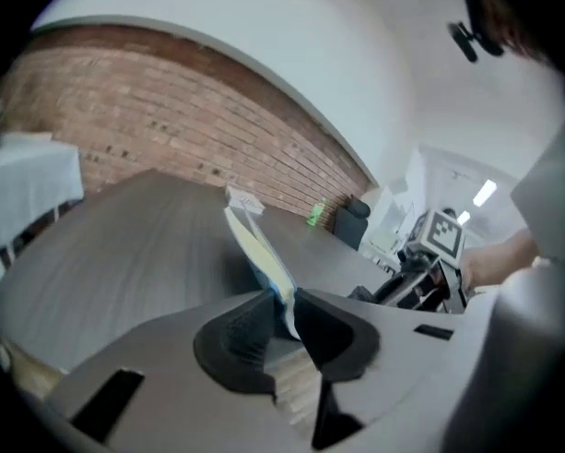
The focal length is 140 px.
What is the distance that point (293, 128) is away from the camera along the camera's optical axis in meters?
0.775

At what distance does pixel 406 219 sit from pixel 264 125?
8.787 ft

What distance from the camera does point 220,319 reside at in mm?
65

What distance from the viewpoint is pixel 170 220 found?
0.881ft

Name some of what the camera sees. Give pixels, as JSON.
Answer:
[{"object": "notebook", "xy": [257, 243]}]

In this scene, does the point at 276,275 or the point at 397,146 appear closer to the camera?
the point at 276,275

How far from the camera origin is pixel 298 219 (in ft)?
3.134

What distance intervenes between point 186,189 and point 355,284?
0.708m

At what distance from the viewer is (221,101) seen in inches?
20.67

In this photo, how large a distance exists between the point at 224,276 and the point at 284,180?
2.682 feet

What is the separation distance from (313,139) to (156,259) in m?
1.059

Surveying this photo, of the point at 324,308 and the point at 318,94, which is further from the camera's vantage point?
the point at 318,94

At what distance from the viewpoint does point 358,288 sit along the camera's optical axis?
7.02 inches

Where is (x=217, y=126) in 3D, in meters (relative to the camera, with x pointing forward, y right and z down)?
(0.584, -0.332, -0.512)

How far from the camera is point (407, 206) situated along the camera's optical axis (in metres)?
1.937

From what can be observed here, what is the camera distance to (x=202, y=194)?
0.532 metres

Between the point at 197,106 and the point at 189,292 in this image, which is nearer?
the point at 189,292

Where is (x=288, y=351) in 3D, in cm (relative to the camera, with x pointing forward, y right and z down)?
(14.5, 0.9, 16.0)
